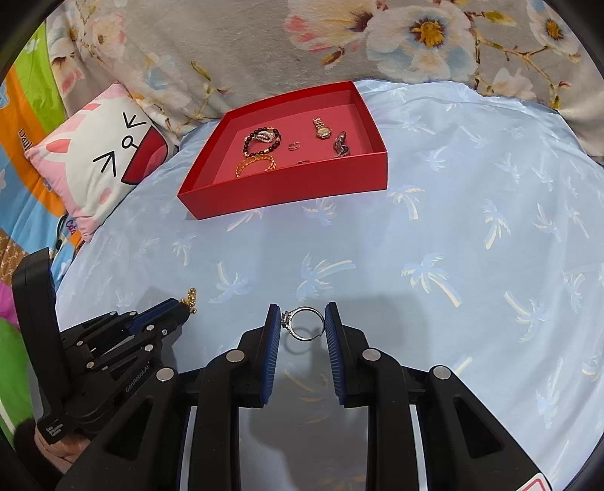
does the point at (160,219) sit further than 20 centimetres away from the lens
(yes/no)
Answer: yes
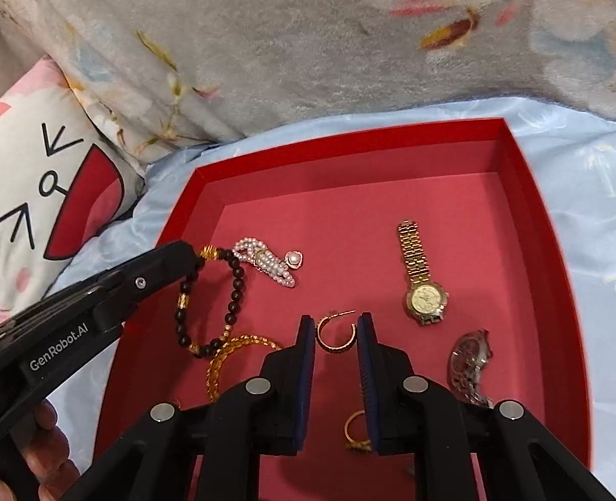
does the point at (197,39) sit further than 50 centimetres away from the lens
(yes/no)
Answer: no
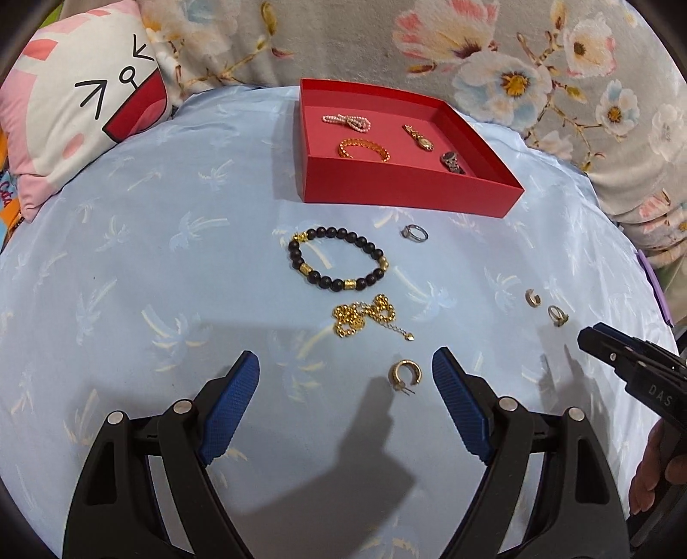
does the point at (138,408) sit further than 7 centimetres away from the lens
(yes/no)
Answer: yes
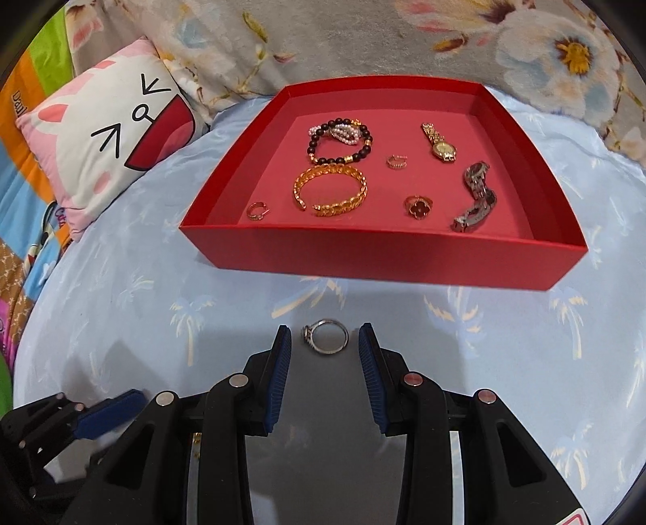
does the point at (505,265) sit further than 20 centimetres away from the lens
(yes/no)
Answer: no
